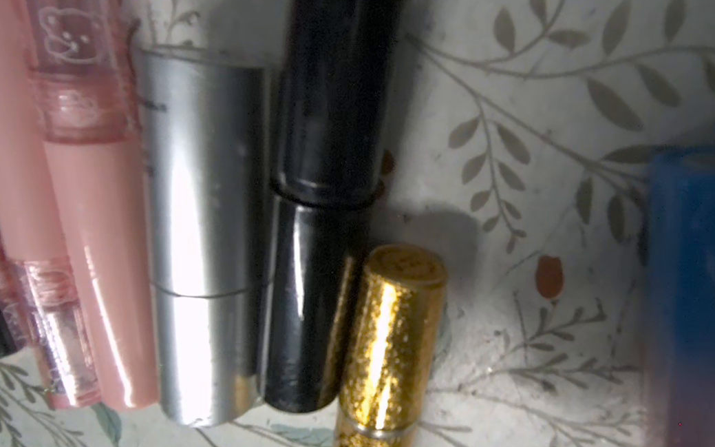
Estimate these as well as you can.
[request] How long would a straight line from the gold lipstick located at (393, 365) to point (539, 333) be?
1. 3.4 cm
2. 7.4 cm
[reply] 1.
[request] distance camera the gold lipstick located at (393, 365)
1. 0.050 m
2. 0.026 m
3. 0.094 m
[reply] 3.
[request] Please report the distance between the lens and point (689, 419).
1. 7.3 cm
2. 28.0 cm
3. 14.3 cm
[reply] 1.
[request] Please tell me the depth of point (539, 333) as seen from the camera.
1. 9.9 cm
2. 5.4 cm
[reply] 1.
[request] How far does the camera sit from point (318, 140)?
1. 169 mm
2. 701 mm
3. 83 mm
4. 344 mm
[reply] 3.
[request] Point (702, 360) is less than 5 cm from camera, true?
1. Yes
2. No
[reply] 2.
